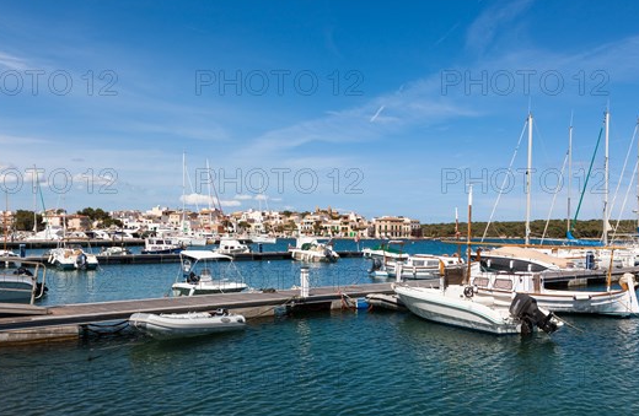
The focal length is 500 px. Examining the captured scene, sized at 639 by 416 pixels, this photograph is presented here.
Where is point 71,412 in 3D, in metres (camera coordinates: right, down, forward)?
(-7.09, 5.89, 14.27)

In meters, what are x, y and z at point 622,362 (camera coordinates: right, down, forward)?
(12.84, 6.58, 21.30)

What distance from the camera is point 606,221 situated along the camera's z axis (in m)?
60.3

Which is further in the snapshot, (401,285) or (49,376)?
(401,285)

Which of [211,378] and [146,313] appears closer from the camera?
[211,378]

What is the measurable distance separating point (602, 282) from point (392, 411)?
1692 inches

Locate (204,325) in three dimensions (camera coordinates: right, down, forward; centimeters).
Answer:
(-541, 557, 2351)

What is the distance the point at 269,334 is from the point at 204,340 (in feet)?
11.1

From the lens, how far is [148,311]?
24905mm

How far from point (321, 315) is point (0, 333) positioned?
16.4 metres

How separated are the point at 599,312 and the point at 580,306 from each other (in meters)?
1.21

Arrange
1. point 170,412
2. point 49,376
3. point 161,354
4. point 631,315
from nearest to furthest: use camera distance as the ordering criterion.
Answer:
point 170,412 → point 49,376 → point 161,354 → point 631,315

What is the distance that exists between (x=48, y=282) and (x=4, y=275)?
21020 mm

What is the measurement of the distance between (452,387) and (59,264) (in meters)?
54.8

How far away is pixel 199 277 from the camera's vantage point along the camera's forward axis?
33302 millimetres

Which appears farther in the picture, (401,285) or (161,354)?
(401,285)

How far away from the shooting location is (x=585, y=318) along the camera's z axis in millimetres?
30963

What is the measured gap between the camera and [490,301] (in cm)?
2846

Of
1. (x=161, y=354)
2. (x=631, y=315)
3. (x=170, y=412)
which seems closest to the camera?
(x=170, y=412)

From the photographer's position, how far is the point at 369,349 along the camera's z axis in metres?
22.9

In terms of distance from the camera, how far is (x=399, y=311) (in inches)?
1251

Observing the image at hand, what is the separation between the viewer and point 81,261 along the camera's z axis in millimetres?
58616

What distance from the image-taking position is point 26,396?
15.4 m
